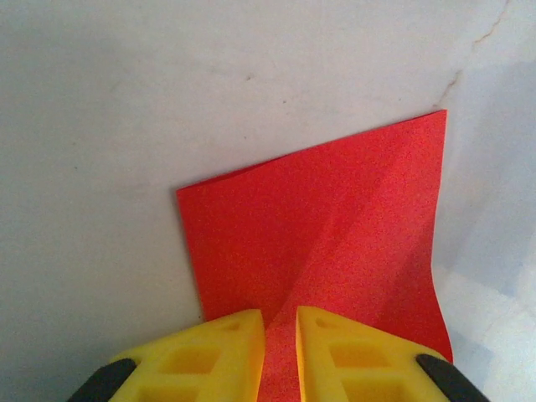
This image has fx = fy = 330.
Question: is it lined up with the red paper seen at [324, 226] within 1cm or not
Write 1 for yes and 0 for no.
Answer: 0

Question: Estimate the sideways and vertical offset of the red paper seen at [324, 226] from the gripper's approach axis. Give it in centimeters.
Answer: 1.4cm right and 2.4cm up

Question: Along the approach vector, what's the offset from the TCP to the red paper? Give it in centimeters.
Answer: ~1.3cm

